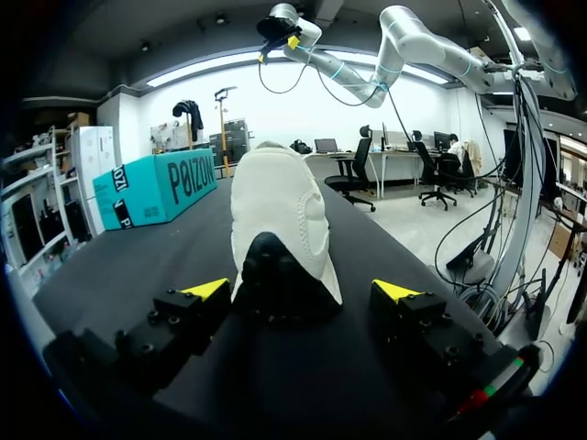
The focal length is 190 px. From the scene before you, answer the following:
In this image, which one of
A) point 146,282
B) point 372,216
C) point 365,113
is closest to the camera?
point 146,282

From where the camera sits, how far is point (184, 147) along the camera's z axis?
262.9 centimetres

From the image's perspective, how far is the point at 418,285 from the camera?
0.489 feet

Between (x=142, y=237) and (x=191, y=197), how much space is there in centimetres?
21.8

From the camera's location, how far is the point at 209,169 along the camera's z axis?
654 mm

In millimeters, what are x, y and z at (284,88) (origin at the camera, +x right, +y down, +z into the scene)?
(-221, -2165, 2772)

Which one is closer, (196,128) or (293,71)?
(196,128)

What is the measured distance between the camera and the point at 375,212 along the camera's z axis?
2.37m

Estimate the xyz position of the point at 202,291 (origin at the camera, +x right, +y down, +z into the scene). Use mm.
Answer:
(-46, 37, 80)

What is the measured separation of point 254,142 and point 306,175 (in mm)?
3222

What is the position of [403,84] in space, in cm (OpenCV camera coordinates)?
(209.9, -261.4, 276.9)

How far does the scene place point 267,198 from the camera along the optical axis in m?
0.11

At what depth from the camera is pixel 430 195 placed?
2.40m

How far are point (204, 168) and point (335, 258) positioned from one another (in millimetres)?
581

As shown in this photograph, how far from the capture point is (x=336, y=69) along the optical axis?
0.60 m

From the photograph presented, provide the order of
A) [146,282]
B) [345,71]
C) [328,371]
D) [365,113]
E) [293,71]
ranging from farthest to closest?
1. [365,113]
2. [293,71]
3. [345,71]
4. [146,282]
5. [328,371]

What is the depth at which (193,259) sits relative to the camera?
224mm

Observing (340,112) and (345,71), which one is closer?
(345,71)

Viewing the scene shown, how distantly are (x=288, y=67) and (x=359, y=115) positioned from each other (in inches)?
61.51

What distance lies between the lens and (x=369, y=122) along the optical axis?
3.12 meters

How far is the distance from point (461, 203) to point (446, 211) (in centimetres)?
73.8

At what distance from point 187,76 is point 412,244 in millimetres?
4310

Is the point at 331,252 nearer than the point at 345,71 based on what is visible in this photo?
Yes
